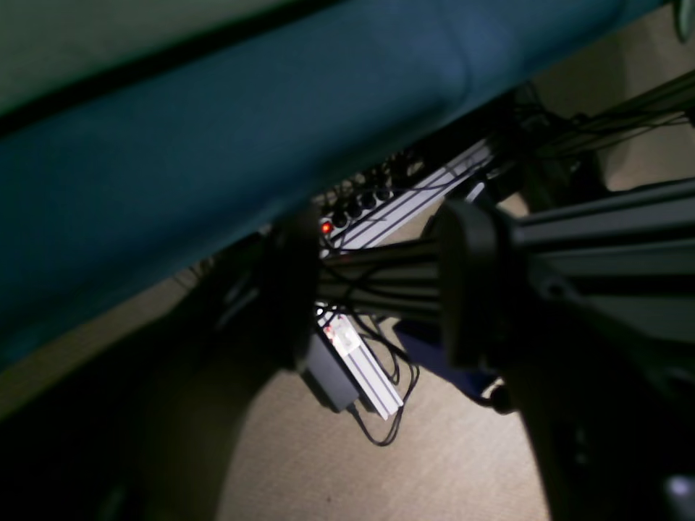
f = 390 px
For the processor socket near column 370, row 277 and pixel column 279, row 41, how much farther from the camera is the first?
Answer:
I can't find the processor socket in this picture.
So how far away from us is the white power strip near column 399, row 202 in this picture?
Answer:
The depth is 103.8 centimetres.
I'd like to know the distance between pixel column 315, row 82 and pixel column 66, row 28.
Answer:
I'd say 8.7 centimetres.
